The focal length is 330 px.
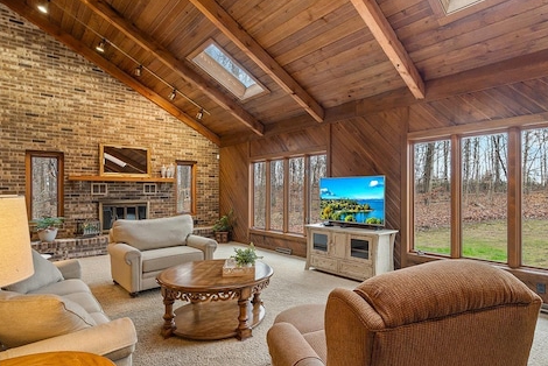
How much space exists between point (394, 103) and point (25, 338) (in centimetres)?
461

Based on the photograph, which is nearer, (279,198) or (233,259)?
(233,259)

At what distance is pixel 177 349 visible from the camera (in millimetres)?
2611

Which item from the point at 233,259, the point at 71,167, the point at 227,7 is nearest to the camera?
the point at 233,259

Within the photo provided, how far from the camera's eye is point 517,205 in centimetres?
359

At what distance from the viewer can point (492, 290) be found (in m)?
0.97

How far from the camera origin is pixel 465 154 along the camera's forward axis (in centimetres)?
408

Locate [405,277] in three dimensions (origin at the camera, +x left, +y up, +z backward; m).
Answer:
(-0.39, -0.28, -0.94)

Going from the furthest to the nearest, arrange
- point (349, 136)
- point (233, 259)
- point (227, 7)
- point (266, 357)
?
point (349, 136) > point (227, 7) > point (233, 259) > point (266, 357)

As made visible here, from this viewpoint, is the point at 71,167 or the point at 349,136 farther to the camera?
the point at 71,167

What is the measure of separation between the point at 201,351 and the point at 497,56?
165 inches

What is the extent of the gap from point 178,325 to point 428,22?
13.1 feet

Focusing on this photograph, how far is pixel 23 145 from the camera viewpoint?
6.40 meters

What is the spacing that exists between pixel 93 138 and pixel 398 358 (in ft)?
24.7

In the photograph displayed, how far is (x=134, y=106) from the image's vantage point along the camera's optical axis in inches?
296

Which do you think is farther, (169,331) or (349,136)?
(349,136)

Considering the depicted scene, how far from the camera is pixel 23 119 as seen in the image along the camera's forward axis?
6410 mm

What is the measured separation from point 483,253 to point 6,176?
7.83 meters

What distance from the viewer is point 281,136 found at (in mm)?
6705

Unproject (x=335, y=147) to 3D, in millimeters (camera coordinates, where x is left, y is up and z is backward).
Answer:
(-1049, 593, -5568)

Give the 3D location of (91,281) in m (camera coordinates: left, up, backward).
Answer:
(2.50, -1.36, -4.60)

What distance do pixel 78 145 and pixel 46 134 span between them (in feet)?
1.81

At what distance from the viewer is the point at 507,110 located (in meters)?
3.61
